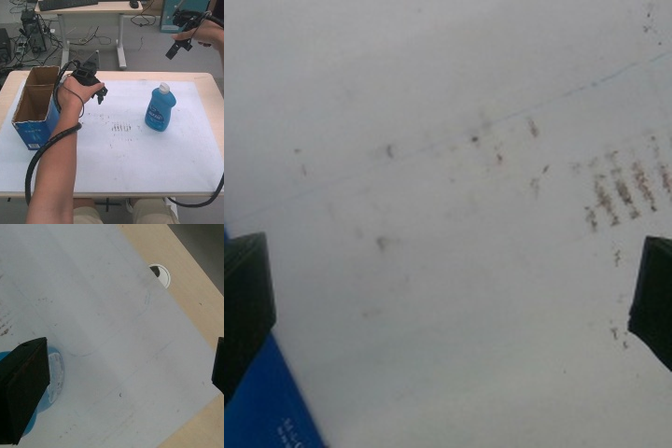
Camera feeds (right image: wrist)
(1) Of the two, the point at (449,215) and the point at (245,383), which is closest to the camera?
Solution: The point at (245,383).
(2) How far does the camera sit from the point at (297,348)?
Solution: Approximately 22.9 centimetres.
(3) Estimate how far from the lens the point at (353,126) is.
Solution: Approximately 21.5 centimetres.
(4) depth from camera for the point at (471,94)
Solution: Approximately 21.8 centimetres.
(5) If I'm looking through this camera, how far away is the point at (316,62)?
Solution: Approximately 20.9 centimetres.
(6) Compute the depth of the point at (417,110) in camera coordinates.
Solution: Approximately 21.7 centimetres.
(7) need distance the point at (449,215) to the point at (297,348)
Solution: Approximately 11.7 centimetres.
